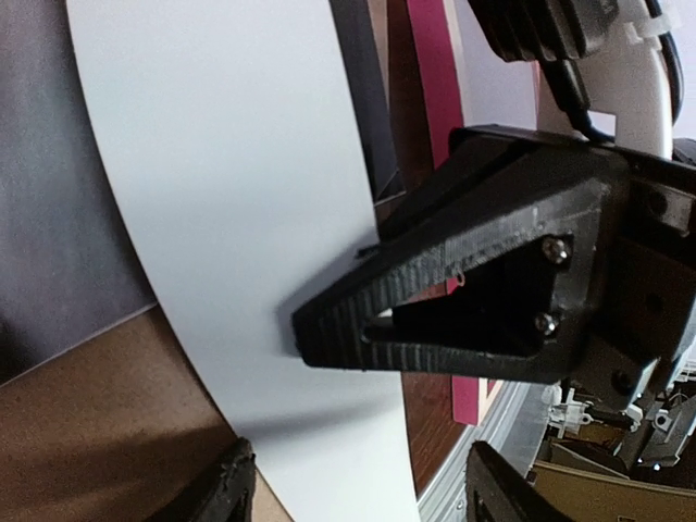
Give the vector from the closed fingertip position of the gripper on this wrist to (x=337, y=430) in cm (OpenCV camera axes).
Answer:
(-0.7, -0.2, 1.7)

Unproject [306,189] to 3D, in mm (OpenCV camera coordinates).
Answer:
(-11, -18, 77)

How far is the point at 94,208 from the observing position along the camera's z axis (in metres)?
0.06

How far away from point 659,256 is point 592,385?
0.04 meters

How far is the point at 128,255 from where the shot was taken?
67 mm

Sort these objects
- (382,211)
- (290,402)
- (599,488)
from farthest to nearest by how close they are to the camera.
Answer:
(599,488) > (382,211) > (290,402)

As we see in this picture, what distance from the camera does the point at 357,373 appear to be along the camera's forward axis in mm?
106

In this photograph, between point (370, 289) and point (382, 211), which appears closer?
point (370, 289)

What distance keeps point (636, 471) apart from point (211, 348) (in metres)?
3.54

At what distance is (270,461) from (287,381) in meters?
0.03

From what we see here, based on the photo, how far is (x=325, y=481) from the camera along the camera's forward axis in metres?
0.12

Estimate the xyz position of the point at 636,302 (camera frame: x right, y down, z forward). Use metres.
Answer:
(0.077, 0.008, 0.080)

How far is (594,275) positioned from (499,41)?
0.225 ft

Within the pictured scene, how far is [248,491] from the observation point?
0.09 m

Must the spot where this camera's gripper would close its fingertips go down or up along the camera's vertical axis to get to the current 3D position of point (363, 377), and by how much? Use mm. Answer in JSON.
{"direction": "up", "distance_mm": 21}

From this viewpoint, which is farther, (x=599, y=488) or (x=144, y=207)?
(x=599, y=488)

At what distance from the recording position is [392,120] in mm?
139

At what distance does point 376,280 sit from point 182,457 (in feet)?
0.22

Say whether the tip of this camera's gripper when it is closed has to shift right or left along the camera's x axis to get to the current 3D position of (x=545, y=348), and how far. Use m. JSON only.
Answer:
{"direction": "right", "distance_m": 0.050}

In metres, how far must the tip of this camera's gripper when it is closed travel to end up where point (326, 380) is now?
0.03

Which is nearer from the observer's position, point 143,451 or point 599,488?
point 143,451

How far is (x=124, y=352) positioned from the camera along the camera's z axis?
0.07 meters

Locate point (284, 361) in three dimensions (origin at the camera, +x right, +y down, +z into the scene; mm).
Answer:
(-19, 23, 92)

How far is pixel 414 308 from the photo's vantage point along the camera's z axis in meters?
0.11

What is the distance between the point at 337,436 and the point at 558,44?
0.427 feet

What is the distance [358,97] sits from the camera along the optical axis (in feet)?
0.39

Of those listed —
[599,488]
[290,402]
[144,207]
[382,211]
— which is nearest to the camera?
[144,207]
